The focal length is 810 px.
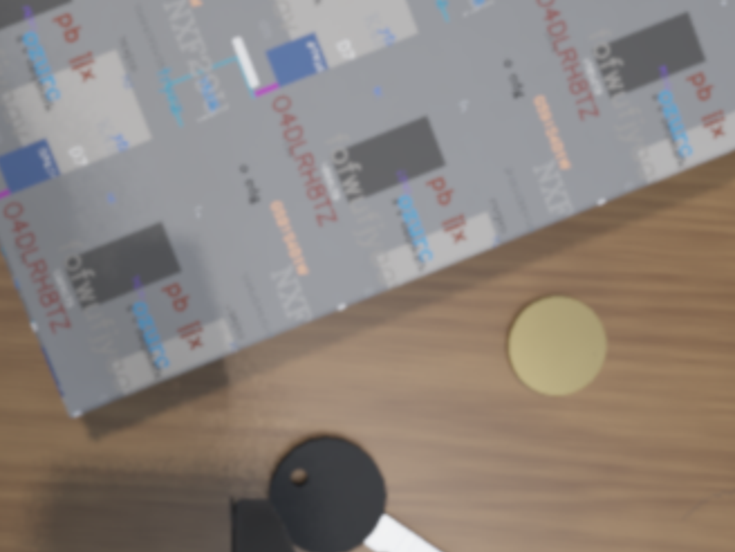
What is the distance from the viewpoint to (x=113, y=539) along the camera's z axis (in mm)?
187

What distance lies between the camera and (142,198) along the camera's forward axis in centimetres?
14.2

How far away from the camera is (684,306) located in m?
0.21

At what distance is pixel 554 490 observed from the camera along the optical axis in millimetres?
207

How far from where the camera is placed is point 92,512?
0.19m

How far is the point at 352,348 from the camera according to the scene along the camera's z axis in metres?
0.20
